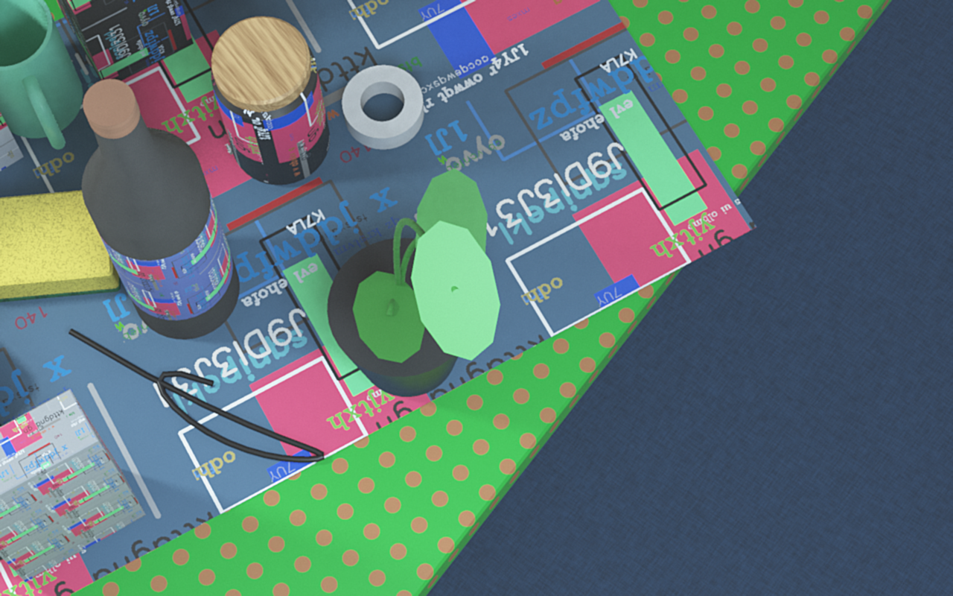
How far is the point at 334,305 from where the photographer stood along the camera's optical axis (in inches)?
55.89

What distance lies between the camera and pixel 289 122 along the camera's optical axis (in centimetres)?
145.3

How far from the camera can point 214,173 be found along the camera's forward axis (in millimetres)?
1551

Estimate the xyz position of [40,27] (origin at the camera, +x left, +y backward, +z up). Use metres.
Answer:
(0.310, -1.531, 0.192)

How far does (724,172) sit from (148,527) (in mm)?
477

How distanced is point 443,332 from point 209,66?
20.49 inches

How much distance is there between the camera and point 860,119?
248.4 cm

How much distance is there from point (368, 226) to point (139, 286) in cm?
19.1

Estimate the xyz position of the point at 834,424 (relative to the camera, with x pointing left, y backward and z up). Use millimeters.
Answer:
(-391, -2356, -138)

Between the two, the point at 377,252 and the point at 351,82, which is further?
the point at 351,82

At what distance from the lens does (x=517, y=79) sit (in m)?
1.572

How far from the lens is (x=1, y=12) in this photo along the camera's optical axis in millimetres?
1511

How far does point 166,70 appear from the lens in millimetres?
1581

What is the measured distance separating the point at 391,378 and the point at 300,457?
0.341ft

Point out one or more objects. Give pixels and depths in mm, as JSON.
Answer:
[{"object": "mug", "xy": [37, 80], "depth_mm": 1490}]

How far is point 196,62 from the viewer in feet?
5.193

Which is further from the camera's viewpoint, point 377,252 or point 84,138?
point 84,138
